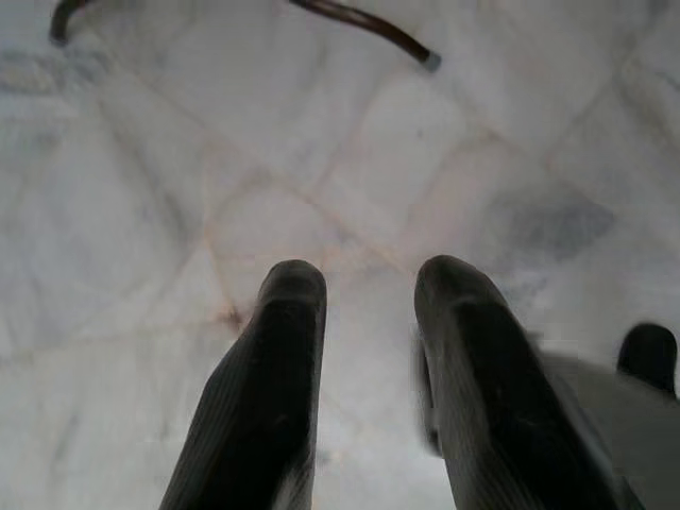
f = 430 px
Query: Depth to the point at (169, 154), please.
1: 139.4 centimeters 2: 99.1 centimeters 3: 70.5 centimeters
Result: 3
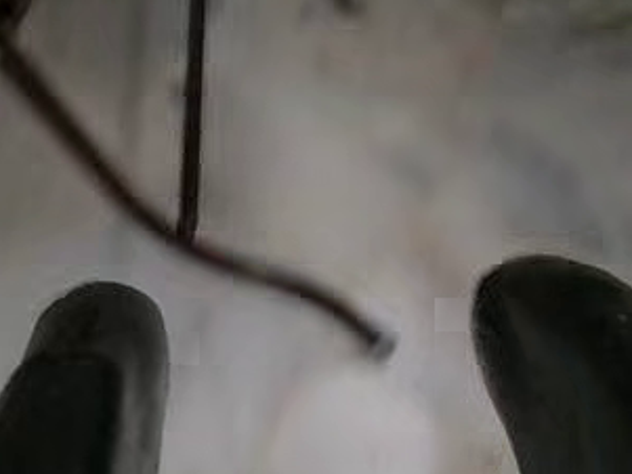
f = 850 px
Query: Depth to the point at (513, 416), please.
1: 4.7 centimeters 2: 9.7 centimeters 3: 2.3 centimeters 4: 19.8 centimeters
Result: 2
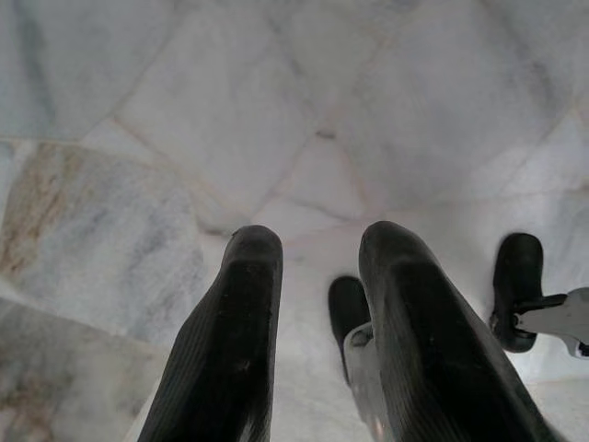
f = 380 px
Query: Depth to the point at (438, 117), please.
1: 30.8 centimeters 2: 62.4 centimeters 3: 15.2 centimeters
Result: 2
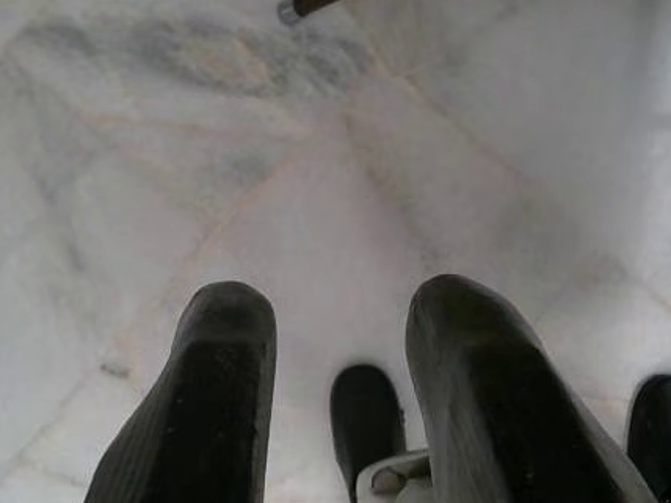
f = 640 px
Query: Depth to the point at (417, 201), please.
1: 66.8 centimeters 2: 43.8 centimeters 3: 28.7 centimeters 4: 101.7 centimeters
Result: 1
